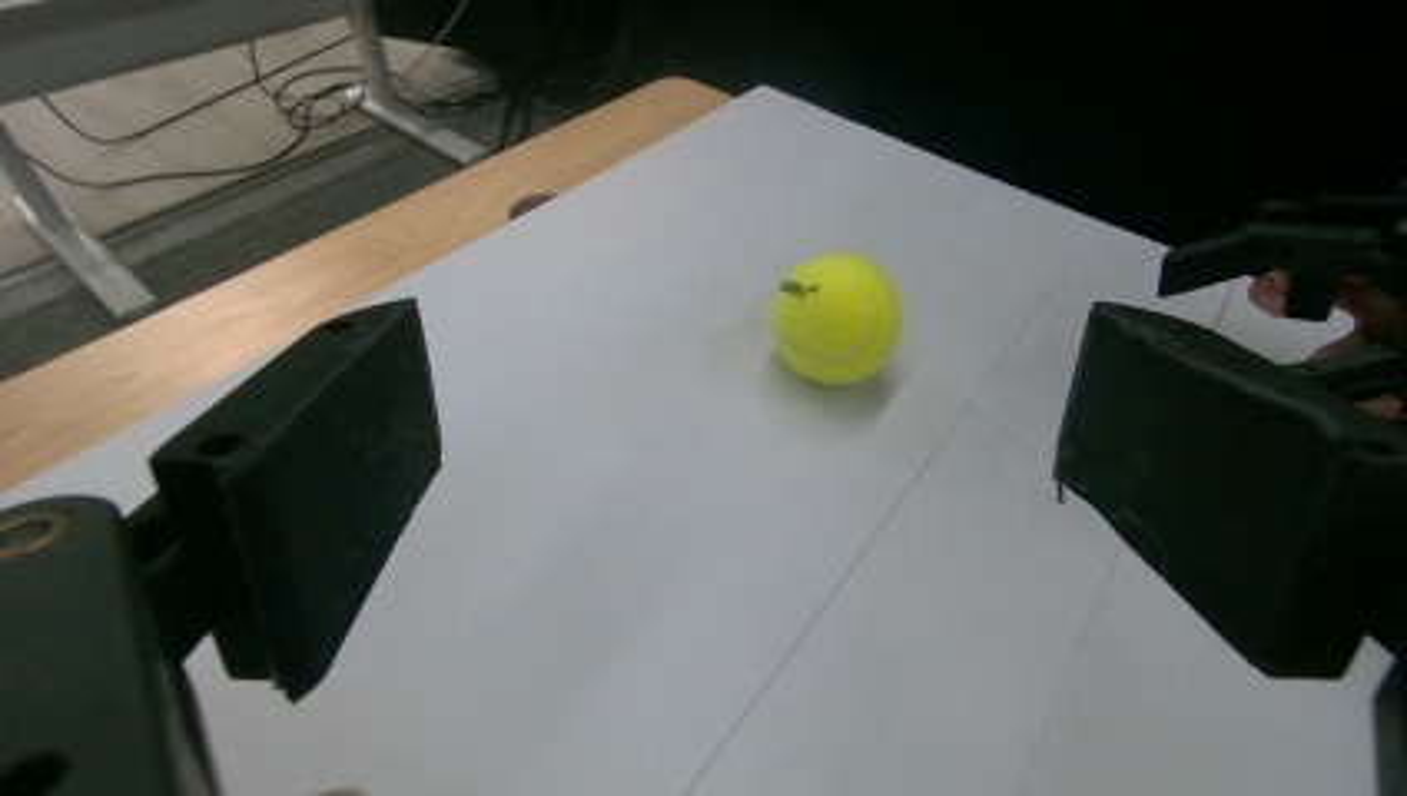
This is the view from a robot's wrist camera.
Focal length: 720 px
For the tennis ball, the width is 6 centimeters.
